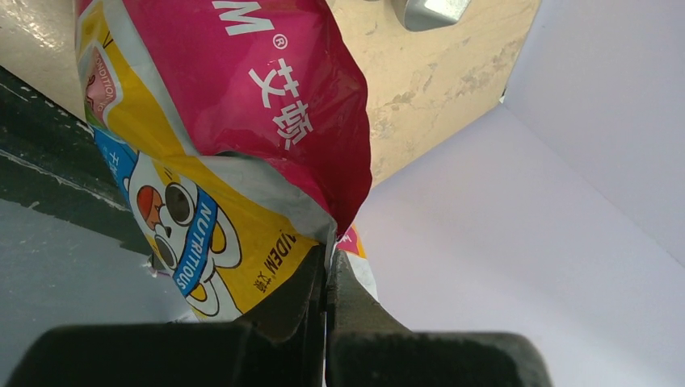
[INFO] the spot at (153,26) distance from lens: 15 cm.
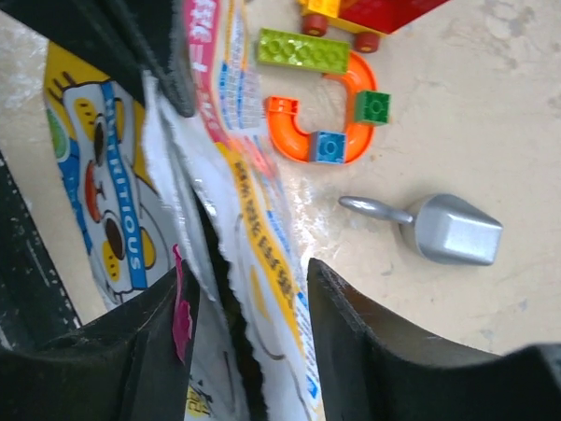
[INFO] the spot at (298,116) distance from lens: 44 cm.
